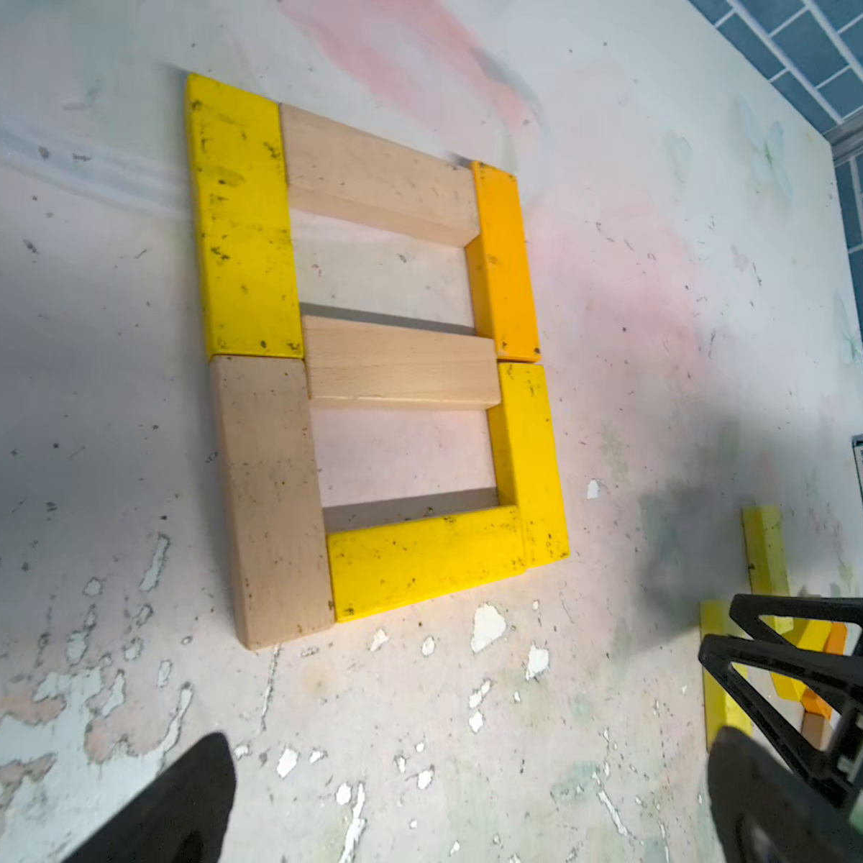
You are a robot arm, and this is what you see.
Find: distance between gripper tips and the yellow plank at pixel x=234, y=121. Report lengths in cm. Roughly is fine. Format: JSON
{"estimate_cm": 20}
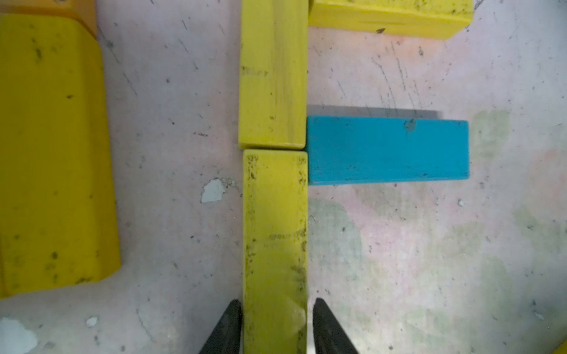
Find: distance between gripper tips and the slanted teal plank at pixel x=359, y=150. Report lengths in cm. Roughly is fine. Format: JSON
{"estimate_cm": 8}
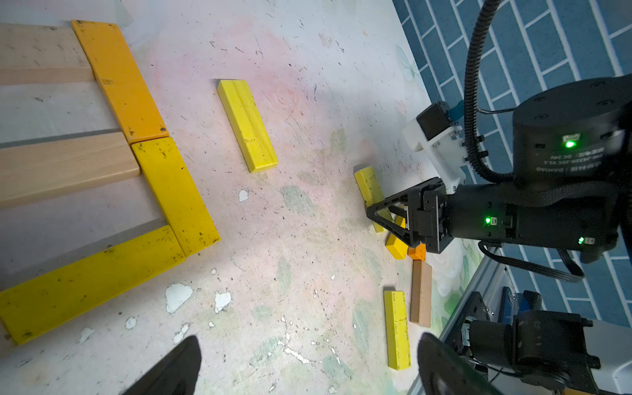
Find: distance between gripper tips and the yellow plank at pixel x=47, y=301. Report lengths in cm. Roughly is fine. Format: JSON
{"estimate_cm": 16}
